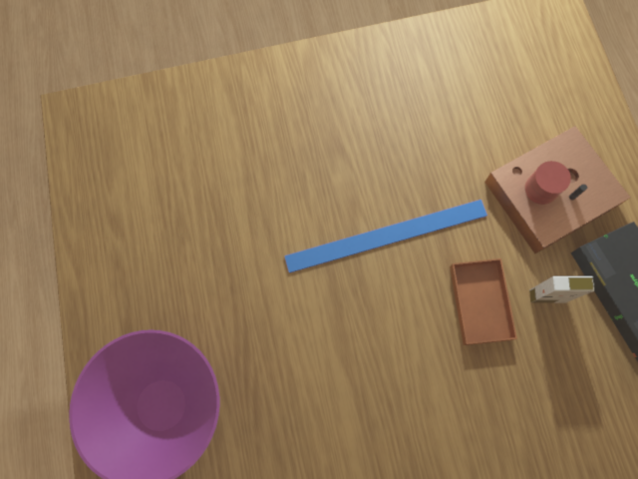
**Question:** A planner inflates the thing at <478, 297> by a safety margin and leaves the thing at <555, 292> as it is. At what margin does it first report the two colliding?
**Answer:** roughly 3 cm

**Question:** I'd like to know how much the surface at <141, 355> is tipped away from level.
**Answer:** roughly 50°

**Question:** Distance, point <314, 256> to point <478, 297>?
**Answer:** roughly 21 cm

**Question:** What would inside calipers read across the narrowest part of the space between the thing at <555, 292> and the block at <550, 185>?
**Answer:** roughly 5 cm

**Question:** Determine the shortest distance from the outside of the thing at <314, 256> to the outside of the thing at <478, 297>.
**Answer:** roughly 5 cm

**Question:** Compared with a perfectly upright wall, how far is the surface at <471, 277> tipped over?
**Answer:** roughly 90°

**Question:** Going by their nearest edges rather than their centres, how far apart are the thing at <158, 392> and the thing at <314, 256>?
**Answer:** roughly 15 cm

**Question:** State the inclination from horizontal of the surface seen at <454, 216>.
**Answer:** roughly 0°

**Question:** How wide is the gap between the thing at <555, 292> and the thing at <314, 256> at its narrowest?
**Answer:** roughly 11 cm

